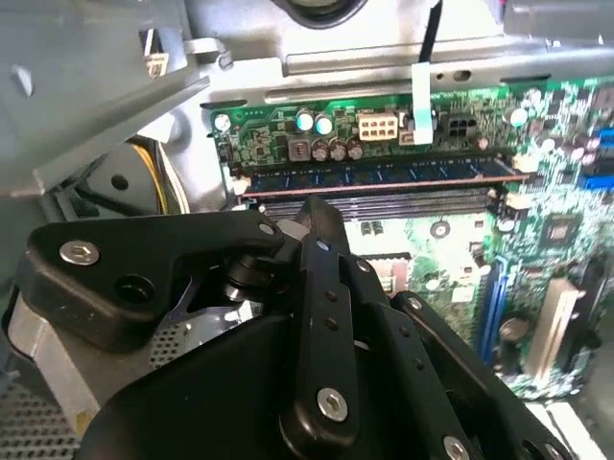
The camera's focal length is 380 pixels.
Q1. Looking at this photo, what's the depth of the surface at column 464, row 88?
(A) 19.1 cm
(B) 6.6 cm
(C) 32.5 cm
(D) 11.3 cm
A1. A

Q2. Tell me: the surface at column 127, row 356 or the surface at column 23, row 212, which is nearer the camera?
(A) the surface at column 127, row 356
(B) the surface at column 23, row 212
A2. A

Q3. Who's farther from the camera here, the surface at column 508, row 131 or the surface at column 496, row 383?
(A) the surface at column 508, row 131
(B) the surface at column 496, row 383
A3. A

Q4. Is the surface at column 541, row 95 more than 12 cm from where the picture was taken?
(A) No
(B) Yes
A4. B

Q5. Please estimate how far the surface at column 496, row 383 lies from the surface at column 464, row 88.
(A) 15.1 cm
(B) 25.1 cm
A5. A

Q6. Find the depth of the surface at column 93, row 185.
(A) 46.9 cm
(B) 22.5 cm
(C) 97.7 cm
A6. B

